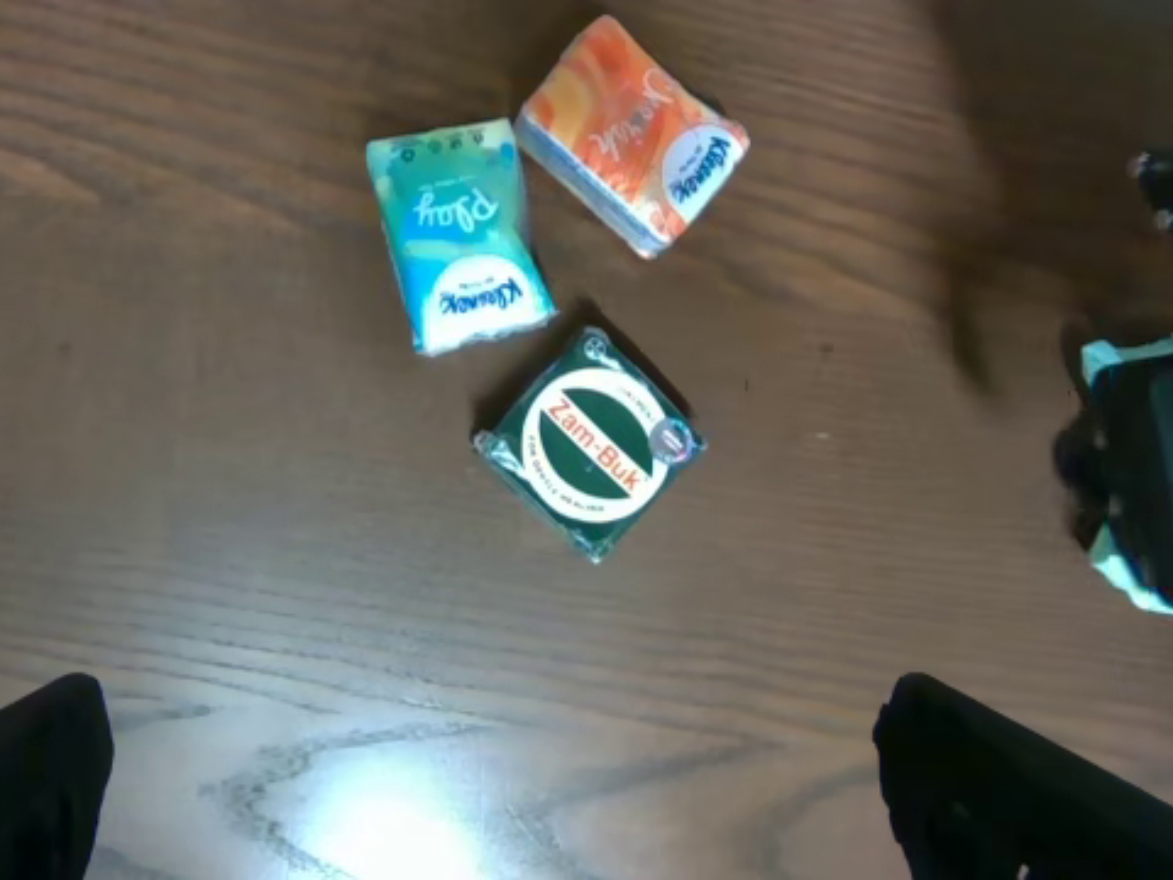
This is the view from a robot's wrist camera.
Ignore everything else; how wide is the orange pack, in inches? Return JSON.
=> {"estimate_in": 2.9}
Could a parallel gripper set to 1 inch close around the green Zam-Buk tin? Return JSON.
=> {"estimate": false}
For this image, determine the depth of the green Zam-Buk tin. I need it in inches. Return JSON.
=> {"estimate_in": 11.4}
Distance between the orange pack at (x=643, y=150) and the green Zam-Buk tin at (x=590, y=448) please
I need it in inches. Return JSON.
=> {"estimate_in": 4.3}
